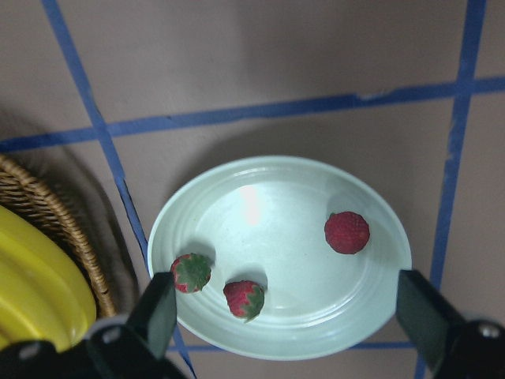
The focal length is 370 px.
Give the distance from the end effector fingertips to the plate at x=255, y=213. I need it in cm. Format: JSON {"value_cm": 11.7}
Give the distance from the end effector fingertips to the strawberry at x=346, y=229. I need it in cm. Format: JSON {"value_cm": 10.3}
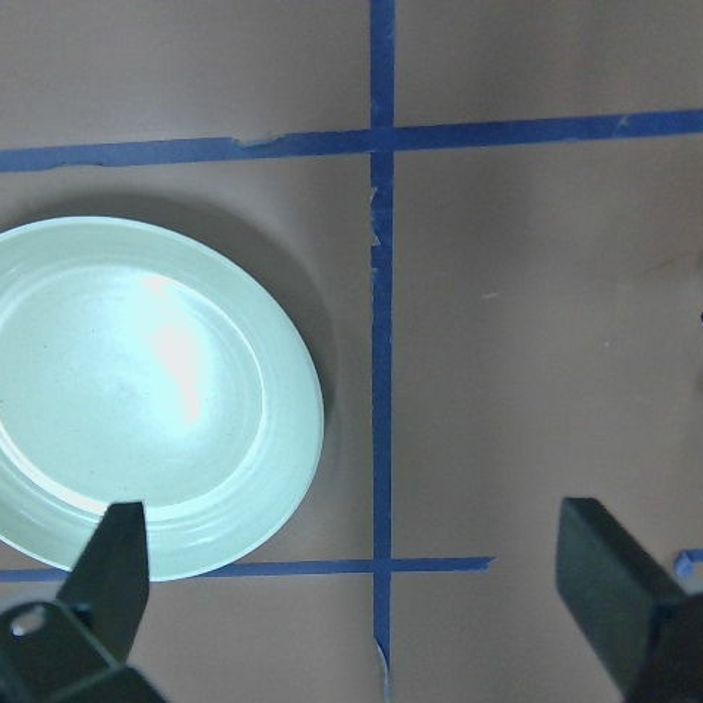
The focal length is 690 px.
Give the distance from the end effector fingertips to the plate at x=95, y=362. I need it in cm. Format: JSON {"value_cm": 20.7}
